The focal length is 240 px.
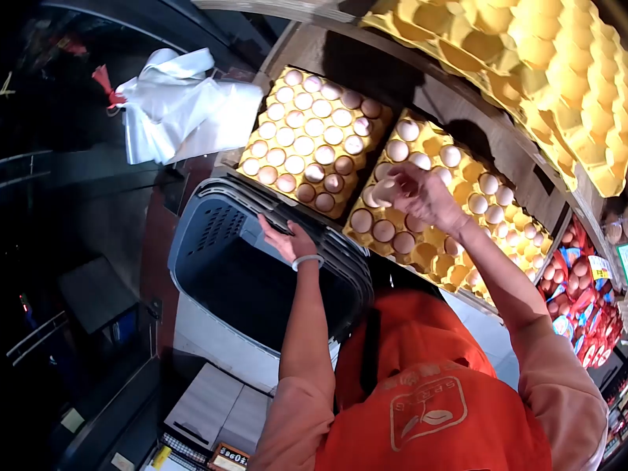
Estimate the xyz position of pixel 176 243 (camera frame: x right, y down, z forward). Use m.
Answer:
(-0.368, 0.020, 0.569)

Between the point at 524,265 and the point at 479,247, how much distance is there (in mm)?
480

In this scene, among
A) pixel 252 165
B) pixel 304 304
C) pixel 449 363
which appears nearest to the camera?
pixel 449 363

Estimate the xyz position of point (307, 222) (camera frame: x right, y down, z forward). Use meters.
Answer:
(-0.018, -0.033, 0.628)

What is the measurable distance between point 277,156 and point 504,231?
0.61m

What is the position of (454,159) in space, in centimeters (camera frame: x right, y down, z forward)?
(26.8, -14.6, 38.8)

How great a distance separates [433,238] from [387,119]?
11.10 inches

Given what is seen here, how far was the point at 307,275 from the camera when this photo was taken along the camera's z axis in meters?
0.46

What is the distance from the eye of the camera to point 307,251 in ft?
1.65

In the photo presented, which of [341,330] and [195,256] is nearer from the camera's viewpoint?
[341,330]

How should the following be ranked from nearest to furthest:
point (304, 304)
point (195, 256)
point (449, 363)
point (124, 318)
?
point (449, 363), point (304, 304), point (195, 256), point (124, 318)

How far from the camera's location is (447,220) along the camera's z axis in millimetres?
280

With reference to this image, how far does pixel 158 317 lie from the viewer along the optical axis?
69.19 inches

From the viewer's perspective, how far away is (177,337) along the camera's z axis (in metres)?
1.79

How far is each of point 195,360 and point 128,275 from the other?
1.06 meters

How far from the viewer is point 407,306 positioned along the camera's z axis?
23.66 inches

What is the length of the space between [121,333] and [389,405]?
2700mm

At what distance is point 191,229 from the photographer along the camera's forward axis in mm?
582

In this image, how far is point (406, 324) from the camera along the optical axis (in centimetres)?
46.1

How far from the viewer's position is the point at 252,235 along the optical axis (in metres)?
0.95

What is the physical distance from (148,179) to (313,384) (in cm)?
170.2

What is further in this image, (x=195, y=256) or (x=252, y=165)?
(x=195, y=256)

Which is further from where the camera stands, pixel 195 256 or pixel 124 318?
pixel 124 318
